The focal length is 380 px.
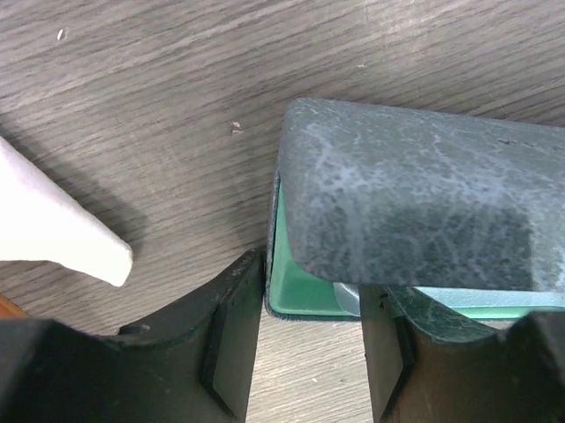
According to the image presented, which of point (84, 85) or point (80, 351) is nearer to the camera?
point (80, 351)

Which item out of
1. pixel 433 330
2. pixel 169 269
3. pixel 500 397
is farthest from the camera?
pixel 169 269

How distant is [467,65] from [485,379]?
0.11 m

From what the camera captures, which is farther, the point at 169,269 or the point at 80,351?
the point at 169,269

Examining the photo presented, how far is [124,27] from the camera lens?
11.3cm

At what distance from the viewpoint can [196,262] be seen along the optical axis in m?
0.15

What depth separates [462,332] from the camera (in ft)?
0.23

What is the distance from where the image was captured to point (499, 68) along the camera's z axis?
0.12 meters

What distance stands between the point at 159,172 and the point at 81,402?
0.10m

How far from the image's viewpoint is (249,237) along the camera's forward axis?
0.15 m

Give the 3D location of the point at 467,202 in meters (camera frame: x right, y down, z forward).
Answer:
(0.027, -0.001, 0.054)

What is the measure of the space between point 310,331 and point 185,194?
0.08 meters

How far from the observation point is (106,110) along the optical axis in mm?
124

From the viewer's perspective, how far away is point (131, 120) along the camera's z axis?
125mm

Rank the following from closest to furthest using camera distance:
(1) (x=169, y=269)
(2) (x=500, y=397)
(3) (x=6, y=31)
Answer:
(2) (x=500, y=397), (3) (x=6, y=31), (1) (x=169, y=269)

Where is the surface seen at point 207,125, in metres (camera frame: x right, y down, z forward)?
(-0.024, -0.028, 0.127)

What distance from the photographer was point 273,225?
0.14m

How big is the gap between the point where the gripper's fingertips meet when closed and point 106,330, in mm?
92

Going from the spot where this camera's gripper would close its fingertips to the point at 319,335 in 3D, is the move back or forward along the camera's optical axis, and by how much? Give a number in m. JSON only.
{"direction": "forward", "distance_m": 0.024}

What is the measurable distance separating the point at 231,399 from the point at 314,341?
0.285 ft

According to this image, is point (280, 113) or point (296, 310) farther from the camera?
point (296, 310)

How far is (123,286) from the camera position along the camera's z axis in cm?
15.6

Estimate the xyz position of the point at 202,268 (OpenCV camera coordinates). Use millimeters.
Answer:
(-31, 22, 153)

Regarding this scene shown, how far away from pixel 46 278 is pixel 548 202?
165mm

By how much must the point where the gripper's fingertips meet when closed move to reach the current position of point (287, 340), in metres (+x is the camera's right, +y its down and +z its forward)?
(-0.008, 0.040, 0.025)

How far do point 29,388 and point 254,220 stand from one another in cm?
11.1

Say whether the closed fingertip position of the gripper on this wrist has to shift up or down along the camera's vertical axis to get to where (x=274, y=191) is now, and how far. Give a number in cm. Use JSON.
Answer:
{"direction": "up", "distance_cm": 2.6}
